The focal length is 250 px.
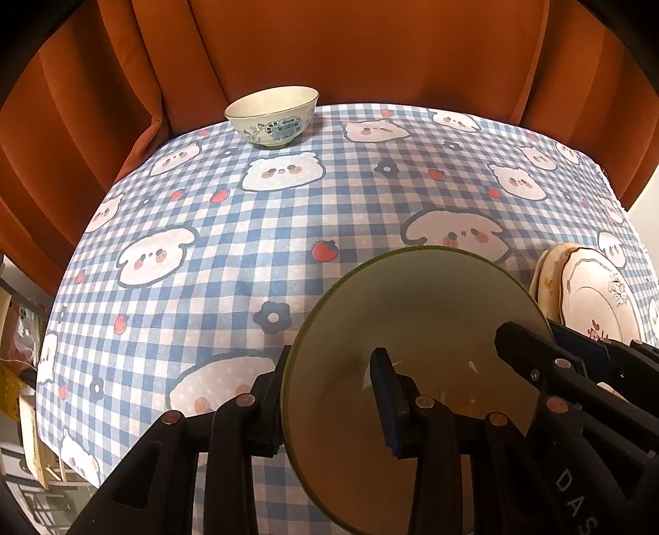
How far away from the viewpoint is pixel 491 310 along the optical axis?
0.106 meters

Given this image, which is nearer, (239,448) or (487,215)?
(239,448)

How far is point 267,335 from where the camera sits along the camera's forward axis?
0.593 ft

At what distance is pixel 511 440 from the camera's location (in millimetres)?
49

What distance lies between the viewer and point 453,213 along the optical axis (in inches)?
9.22

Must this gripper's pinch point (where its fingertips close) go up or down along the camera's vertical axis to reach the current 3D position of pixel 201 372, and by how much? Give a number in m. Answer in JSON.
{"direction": "down", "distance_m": 0.030}

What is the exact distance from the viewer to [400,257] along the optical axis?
0.103m

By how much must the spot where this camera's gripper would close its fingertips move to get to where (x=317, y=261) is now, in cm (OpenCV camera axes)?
(-1.1, -5.6, 7.9)

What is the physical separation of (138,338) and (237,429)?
19.2 cm

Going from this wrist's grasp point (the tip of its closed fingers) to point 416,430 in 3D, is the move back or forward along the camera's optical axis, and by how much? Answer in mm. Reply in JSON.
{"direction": "back", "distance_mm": 64}

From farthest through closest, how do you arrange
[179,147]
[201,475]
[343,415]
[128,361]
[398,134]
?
[179,147] → [398,134] → [128,361] → [201,475] → [343,415]

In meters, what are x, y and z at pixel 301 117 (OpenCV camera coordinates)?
(-0.036, -0.204, 0.252)

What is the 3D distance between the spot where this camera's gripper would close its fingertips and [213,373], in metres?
0.099

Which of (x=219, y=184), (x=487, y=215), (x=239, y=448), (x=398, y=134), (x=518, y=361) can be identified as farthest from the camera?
(x=398, y=134)

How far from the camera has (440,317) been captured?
0.390ft

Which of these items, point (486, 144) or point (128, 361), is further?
point (486, 144)

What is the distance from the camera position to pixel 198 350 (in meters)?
0.176

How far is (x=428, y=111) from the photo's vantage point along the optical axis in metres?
0.353

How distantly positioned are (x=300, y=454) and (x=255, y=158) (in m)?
0.337

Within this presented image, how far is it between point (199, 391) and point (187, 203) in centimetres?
22.3

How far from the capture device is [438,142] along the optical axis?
31.0 cm

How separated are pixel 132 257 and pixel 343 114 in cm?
38.4

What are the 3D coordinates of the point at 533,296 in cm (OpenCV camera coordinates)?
(15.1, 0.6, 14.5)

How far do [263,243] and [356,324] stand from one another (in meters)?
0.146

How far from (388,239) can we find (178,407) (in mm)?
225

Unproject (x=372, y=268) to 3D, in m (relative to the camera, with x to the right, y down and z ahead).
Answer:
(0.017, -0.008, 0.101)

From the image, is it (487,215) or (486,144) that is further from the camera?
(486,144)
